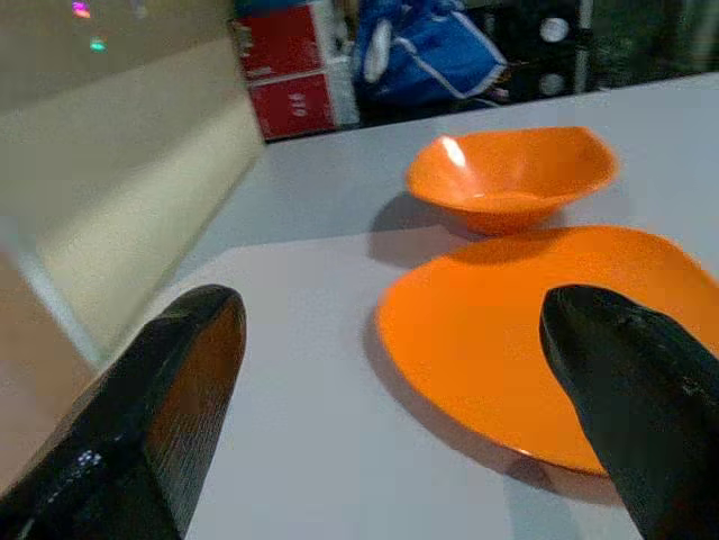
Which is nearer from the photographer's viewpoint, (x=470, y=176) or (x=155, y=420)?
(x=155, y=420)

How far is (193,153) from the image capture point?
0.609 meters

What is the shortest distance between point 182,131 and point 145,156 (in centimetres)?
9.6

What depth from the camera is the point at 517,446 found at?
21.7cm

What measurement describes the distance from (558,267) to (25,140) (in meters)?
0.427

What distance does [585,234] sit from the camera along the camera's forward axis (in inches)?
13.98

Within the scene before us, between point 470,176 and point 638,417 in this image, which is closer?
point 638,417

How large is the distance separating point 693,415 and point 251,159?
0.796 m

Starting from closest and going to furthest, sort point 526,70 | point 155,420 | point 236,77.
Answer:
1. point 155,420
2. point 236,77
3. point 526,70

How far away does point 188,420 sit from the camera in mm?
70

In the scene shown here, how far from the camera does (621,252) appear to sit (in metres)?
0.330

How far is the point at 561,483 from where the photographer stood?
0.205 m

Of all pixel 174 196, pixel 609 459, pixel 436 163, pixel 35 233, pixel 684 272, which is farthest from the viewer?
pixel 174 196

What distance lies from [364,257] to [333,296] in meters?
0.060

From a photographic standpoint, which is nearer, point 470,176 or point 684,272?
point 684,272

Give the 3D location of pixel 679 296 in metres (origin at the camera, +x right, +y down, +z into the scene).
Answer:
(0.202, 0.020, 0.284)

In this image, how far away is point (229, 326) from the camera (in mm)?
92

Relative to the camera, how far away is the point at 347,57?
0.814 m

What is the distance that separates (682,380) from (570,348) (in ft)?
0.089

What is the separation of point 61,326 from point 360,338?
247 mm

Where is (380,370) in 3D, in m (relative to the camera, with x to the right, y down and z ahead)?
(0.014, 0.067, 0.287)

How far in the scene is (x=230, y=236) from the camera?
51.0 centimetres

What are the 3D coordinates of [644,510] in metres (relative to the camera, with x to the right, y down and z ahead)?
(0.046, 0.039, 0.072)
